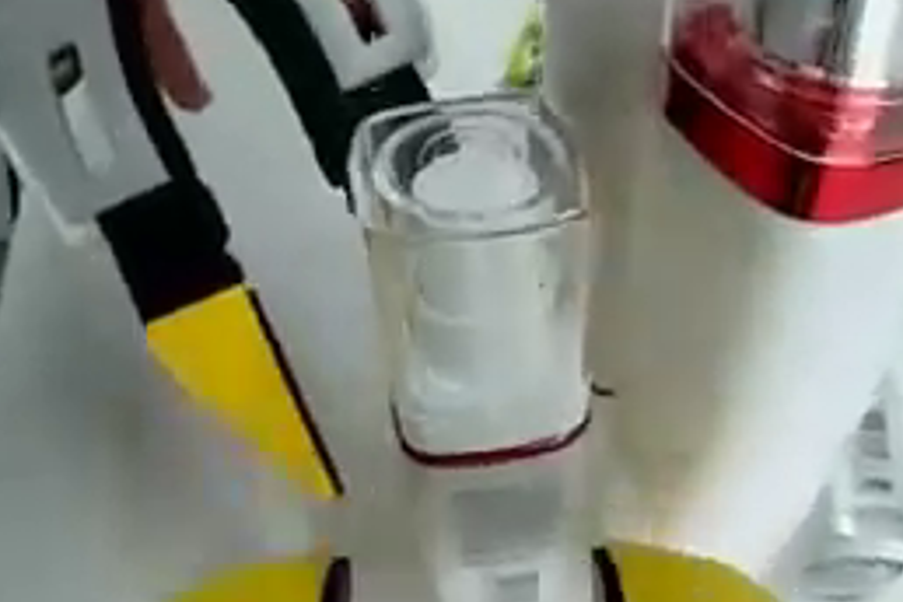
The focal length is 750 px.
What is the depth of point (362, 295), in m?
0.25
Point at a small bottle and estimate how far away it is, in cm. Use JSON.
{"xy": [463, 183], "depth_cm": 8.6}
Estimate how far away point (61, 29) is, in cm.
12.3
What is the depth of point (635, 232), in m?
0.11
